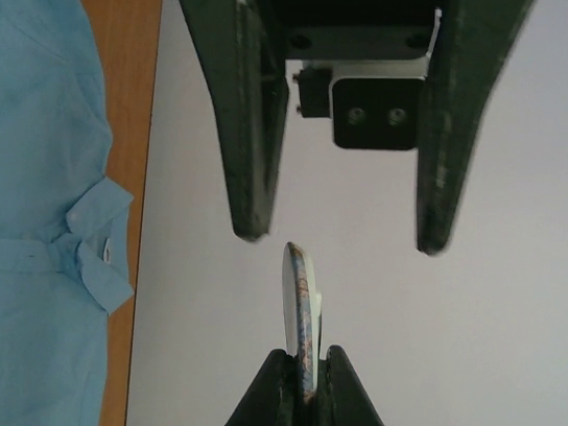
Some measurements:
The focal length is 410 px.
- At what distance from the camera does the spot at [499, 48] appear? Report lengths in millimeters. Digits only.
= 87
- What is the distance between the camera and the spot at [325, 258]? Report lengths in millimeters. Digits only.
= 558
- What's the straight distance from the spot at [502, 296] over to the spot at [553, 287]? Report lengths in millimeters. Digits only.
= 62
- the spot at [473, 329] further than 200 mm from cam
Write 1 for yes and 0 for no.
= 1
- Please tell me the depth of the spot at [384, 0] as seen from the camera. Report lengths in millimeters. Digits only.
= 130
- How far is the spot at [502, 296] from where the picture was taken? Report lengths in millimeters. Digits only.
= 502
